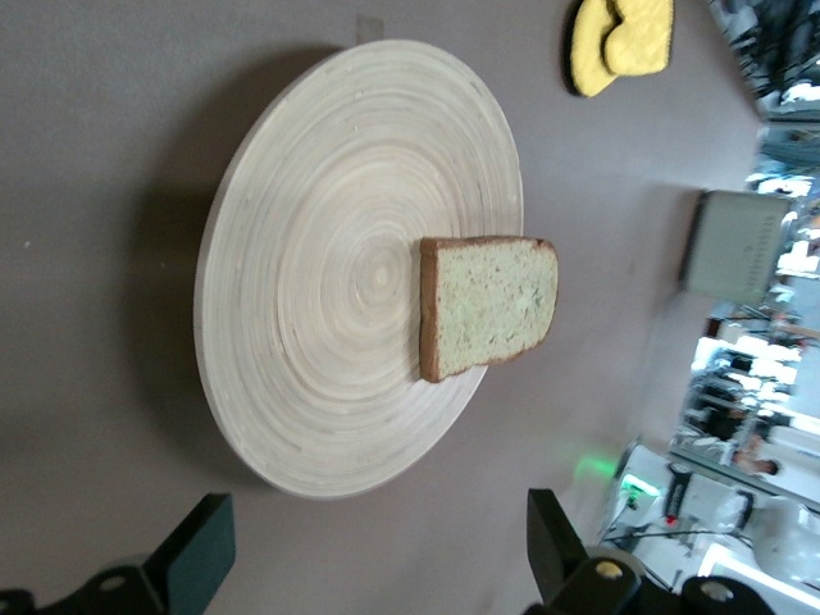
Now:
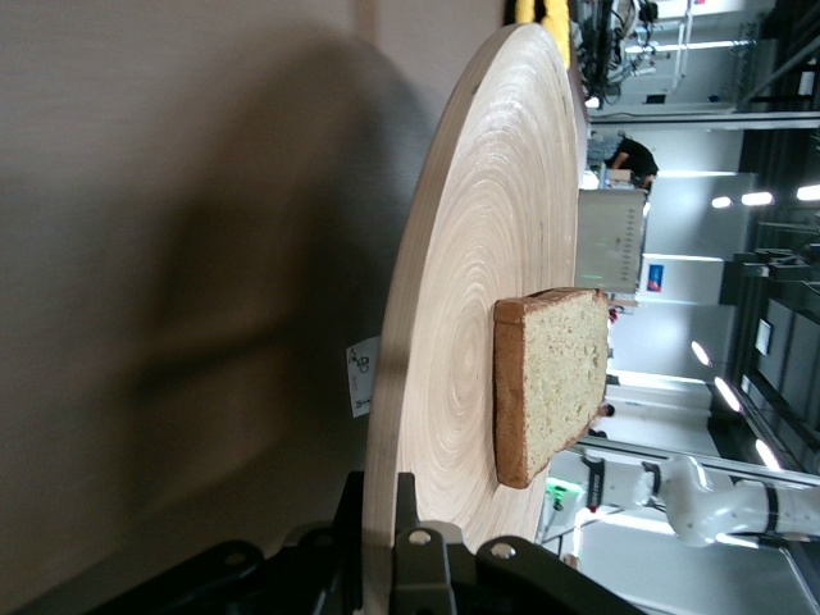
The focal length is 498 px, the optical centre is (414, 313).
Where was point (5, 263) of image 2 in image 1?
[145, 166]
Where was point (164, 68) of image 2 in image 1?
[222, 90]
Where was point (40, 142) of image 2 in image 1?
[163, 122]
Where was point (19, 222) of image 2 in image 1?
[152, 152]
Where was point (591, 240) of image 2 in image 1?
[719, 244]
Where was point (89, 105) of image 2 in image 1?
[184, 108]
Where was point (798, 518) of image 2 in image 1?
out of view
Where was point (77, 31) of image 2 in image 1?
[183, 78]
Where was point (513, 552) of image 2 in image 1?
on the gripper
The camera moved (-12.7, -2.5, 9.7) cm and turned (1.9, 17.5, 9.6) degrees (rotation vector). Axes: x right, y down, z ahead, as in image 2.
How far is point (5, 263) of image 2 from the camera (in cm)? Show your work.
In image 1: (145, 166)
Lens distortion: small
Without the rotation = (145, 166) rotated by (-1.9, -17.5, -9.6) degrees = (-123, 221)
Disparity in x = -123 − 5 = -128 px
Pixels from centre = -123 − 414 = -537 px
Depth = (focal length × move right − pixels from centre × move ahead) ÷ disparity = (498 × (-12.7) − (-537) × 9.7) ÷ (-128) = (-6324.6 − (-5208.9)) ÷ (-128) = -1115.7 ÷ (-128) = 8.7 cm
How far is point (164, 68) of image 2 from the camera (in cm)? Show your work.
In image 1: (222, 90)
Lens distortion: small
Without the rotation = (222, 90) rotated by (-1.9, -17.5, -9.6) degrees = (-21, 122)
Disparity in x = -21 − 164 = -185 px
Pixels from centre = -21 − 414 = -435 px
Depth = (focal length × move right − pixels from centre × move ahead) ÷ disparity = (498 × (-12.7) − (-435) × 9.7) ÷ (-185) = (-6324.6 − (-4219.5)) ÷ (-185) = -2105.1 ÷ (-185) = 11.4 cm
